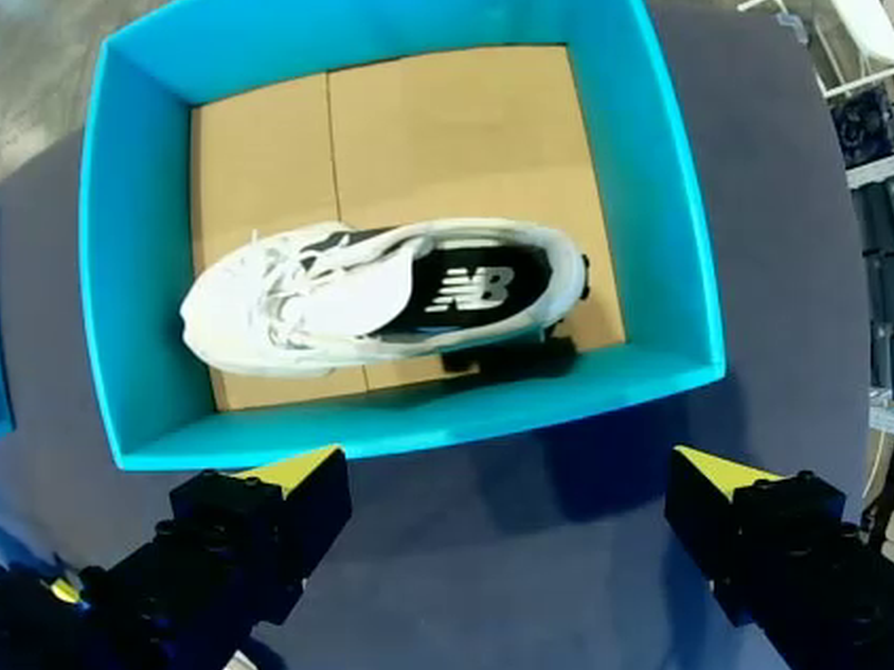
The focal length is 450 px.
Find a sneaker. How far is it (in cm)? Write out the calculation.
Location: (318, 300)
Endpoints: (373, 232), (394, 360)
Span in the image = sqrt((394 - 373)**2 + (360 - 232)**2) = 130 px
True span ~ 7.2 cm
Distance from the camera = focal length * true span / span in the image = 450 * 7.2 / 130 = 24.9 cm
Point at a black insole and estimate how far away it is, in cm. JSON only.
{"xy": [469, 289], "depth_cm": 29.6}
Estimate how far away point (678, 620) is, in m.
0.36
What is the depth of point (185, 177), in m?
0.31
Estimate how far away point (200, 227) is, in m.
0.32
